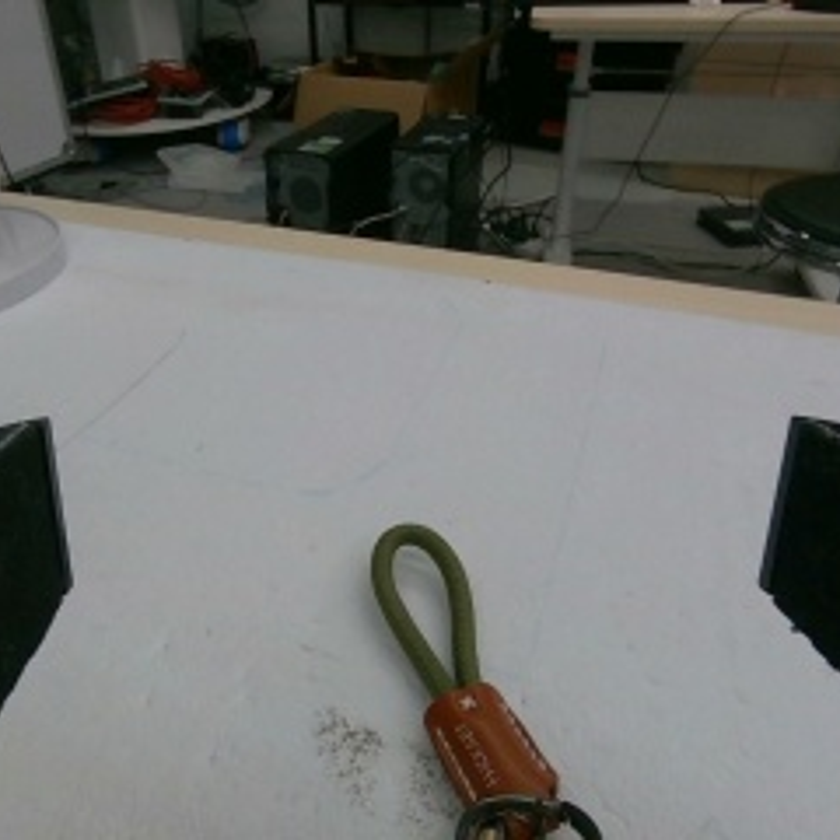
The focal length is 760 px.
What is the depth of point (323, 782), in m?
0.200
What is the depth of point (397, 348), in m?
0.376
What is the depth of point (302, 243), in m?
0.525
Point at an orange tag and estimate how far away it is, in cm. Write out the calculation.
Location: (488, 754)
Opposite edges: (452, 692), (511, 792)
Span in the image = sqrt((511 - 452)**2 + (792 - 692)**2) = 116 px
Actual span ~ 2.8 cm
Depth = focal length * actual span / span in the image = 760 * 2.8 / 116 = 18.3 cm
